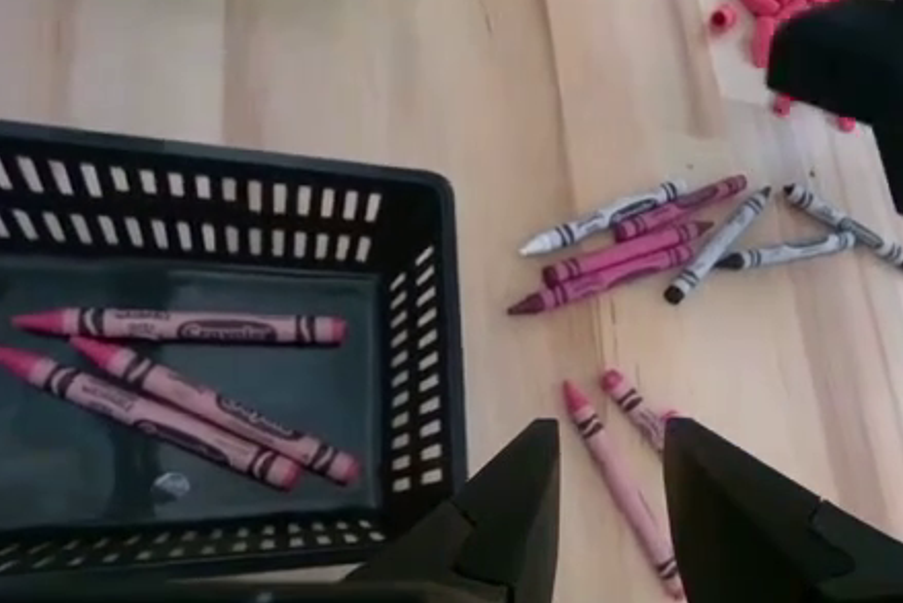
Q: Held up as a printed transparency and seen from its reverse side, which side of the silvery-grey crayon at pixel [698, 268] would the pinkish crayon at pixel [173, 427] be on, right or left?
A: right
Q: If the arm must approach the pinkish-red crayon at pixel [73, 322] from the side without crossing over the silvery-grey crayon at pixel [698, 268] in the image, should it come from the left or right?
A: left
Q: If a curtain were drawn across the photo starting from the left edge, would the pinkish-red crayon at pixel [73, 322] be hidden before the centre is?
A: yes
Q: If you ran a tape measure from the lens to each object, which of the silvery-grey crayon at pixel [698, 268] or the pinkish-red crayon at pixel [73, 322] would give the smaller reading?
A: the pinkish-red crayon
